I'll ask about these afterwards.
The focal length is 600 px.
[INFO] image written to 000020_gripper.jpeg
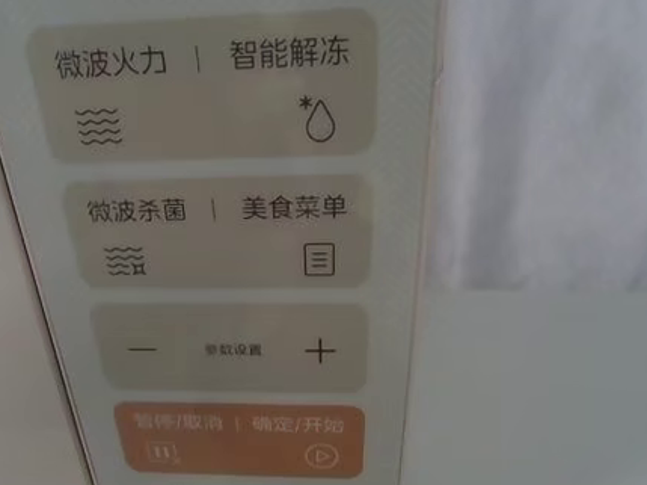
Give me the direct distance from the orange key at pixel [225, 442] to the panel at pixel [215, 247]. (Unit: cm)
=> 5.0 cm
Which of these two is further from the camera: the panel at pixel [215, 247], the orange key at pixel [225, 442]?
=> the orange key
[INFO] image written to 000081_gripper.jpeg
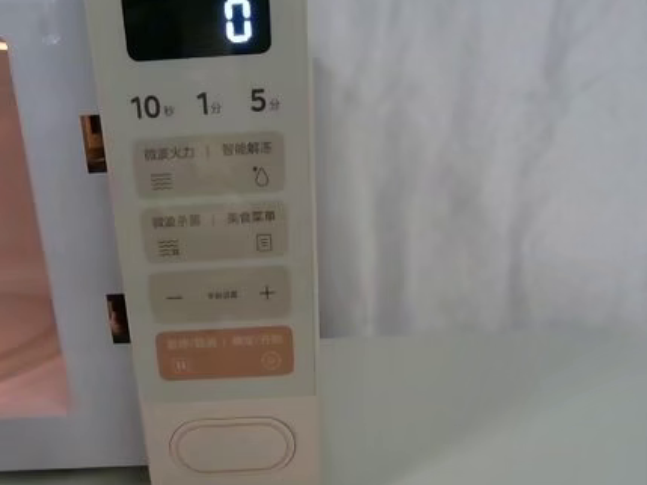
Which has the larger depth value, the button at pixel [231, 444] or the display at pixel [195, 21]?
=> the button
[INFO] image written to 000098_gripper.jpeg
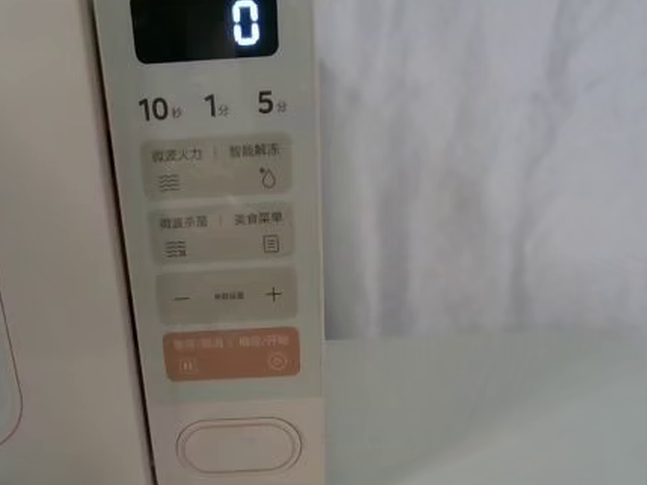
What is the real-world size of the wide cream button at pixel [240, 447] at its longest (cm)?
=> 5.5 cm
